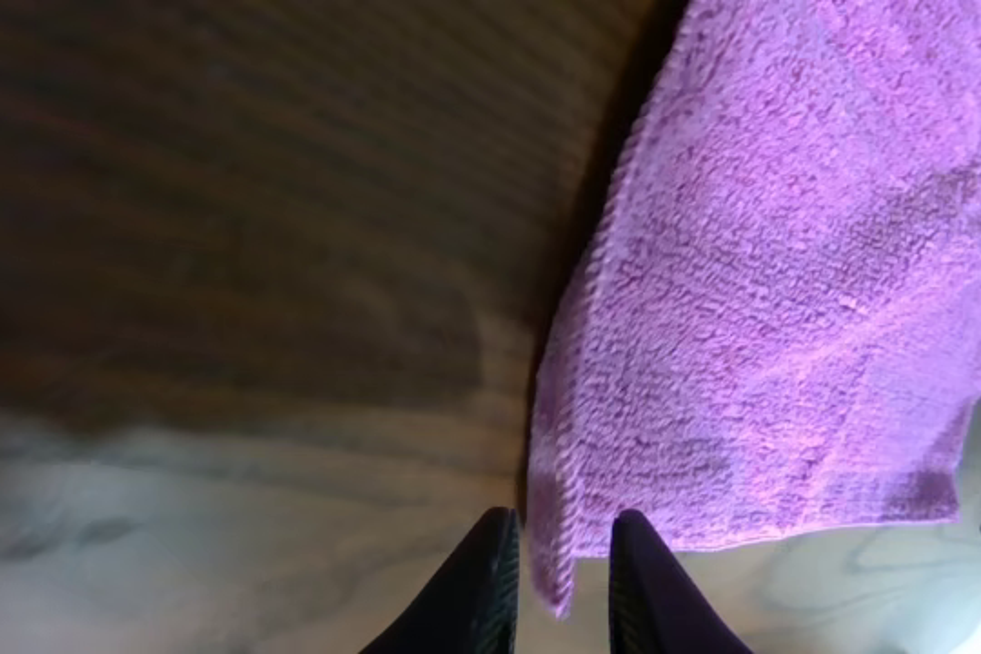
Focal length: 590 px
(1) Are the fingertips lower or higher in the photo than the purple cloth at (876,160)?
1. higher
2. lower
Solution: 2
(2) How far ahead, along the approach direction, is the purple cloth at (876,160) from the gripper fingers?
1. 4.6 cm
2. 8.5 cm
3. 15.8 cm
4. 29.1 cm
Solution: 2
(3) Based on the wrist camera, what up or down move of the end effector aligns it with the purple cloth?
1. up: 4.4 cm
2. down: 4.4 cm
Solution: 1
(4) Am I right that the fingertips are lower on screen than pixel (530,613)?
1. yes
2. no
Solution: 2
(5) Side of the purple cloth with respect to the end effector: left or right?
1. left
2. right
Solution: 2
